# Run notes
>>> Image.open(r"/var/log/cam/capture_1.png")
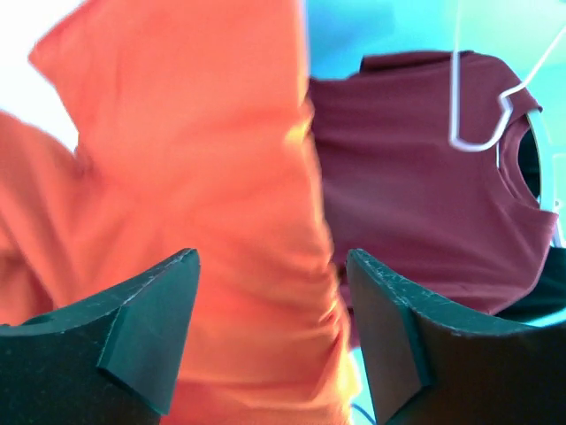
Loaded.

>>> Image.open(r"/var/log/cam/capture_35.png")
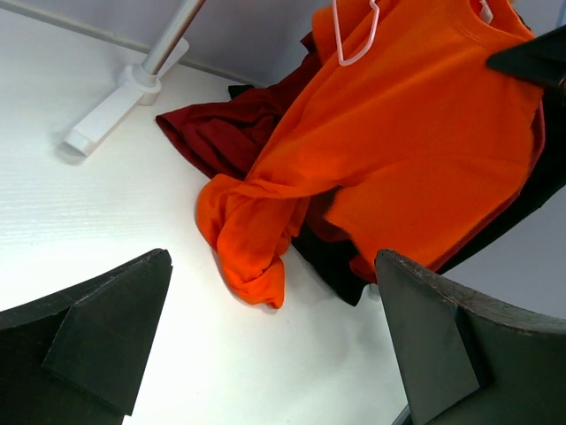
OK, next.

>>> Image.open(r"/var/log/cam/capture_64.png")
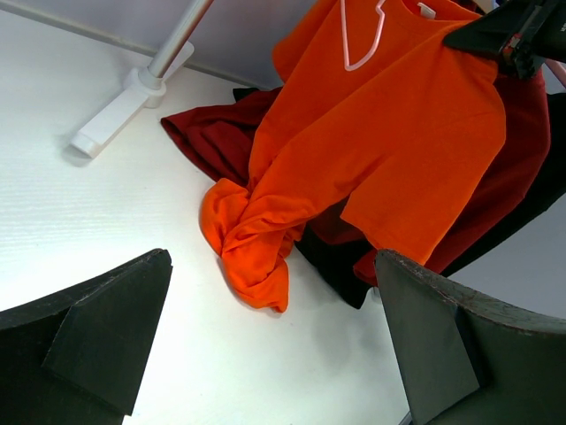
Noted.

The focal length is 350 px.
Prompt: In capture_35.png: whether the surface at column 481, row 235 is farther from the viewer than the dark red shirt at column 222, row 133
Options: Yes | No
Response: No

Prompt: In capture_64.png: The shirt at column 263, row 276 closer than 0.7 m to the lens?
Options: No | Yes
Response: Yes

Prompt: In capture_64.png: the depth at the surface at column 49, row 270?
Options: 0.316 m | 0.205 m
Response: 0.316 m

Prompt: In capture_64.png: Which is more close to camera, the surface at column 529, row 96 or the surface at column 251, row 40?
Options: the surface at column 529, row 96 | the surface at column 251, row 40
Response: the surface at column 529, row 96

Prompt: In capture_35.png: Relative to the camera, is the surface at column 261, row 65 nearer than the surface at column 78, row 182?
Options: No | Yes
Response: No

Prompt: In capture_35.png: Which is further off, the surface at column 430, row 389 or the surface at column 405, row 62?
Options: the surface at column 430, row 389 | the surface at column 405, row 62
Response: the surface at column 405, row 62

